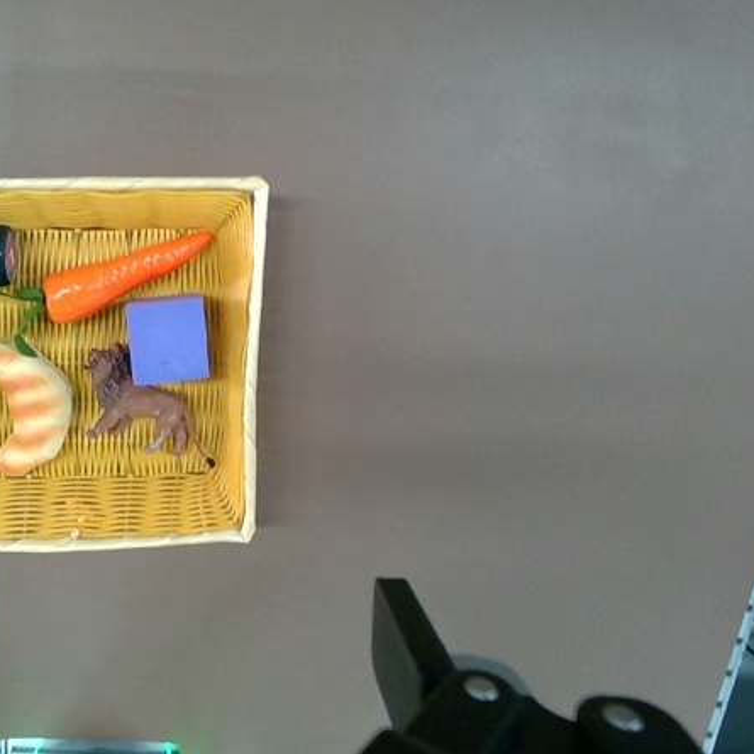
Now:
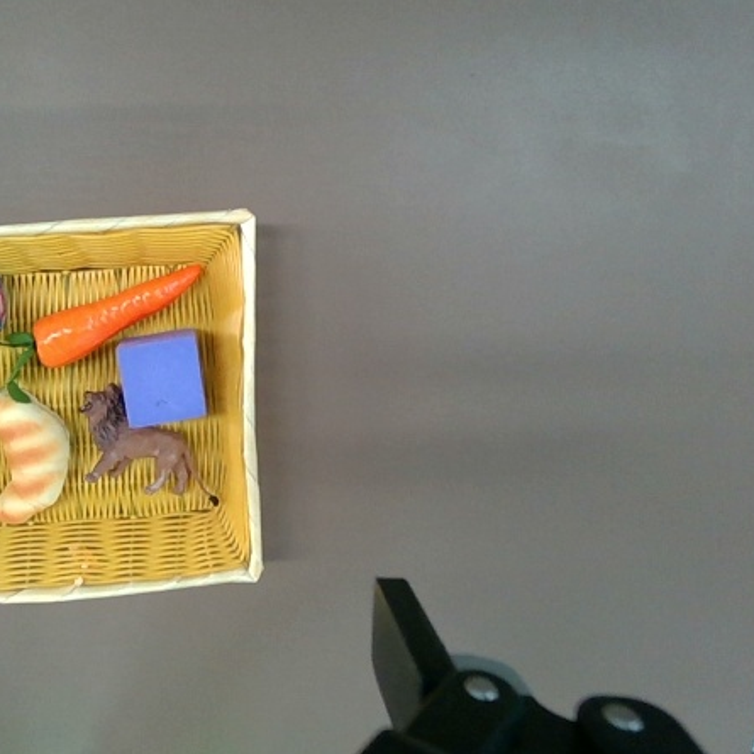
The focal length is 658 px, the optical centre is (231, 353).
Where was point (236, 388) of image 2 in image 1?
[239, 354]
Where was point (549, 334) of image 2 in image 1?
[544, 320]
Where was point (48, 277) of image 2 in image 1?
[60, 234]
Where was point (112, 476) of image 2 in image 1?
[112, 435]
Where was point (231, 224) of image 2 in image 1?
[244, 191]
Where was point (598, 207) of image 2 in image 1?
[600, 198]
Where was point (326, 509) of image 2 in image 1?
[318, 478]
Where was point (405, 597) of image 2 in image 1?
on the gripper
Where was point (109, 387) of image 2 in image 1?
[114, 345]
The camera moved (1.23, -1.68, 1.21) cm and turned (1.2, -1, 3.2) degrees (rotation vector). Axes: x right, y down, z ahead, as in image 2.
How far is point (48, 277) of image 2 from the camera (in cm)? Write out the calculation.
Match in image 1: (60, 234)
Lens distortion: small
Corrected for the turn = (60, 234) rotated by (-1.2, 1, -3.2) degrees = (67, 258)
Disparity in x = 67 - 48 = 19 px
Pixels from centre = 67 - 231 = -164 px
Depth = (focal length * move right - pixels from centre * move ahead) / disparity = (658 * 1.23 - (-164) * 1.21) / 19 = (809.34 - (-198.44)) / 19 = 1007.78 / 19 = 53.0 cm
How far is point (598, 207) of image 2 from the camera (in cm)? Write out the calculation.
Match in image 1: (600, 198)
Lens distortion: small
Corrected for the turn = (600, 198) rotated by (-1.2, 1, -3.2) degrees = (604, 190)
Disparity in y = 190 - 207 = -17 px
Pixels from centre = 190 - 353 = -163 px
Depth = (focal length * move down - pixels from centre * move ahead) / disparity = (658 * (-1.68) - (-163) * 1.21) / (-17) = (-1105.44 - (-197.23)) / (-17) = -908.21 / (-17) = 53.4 cm
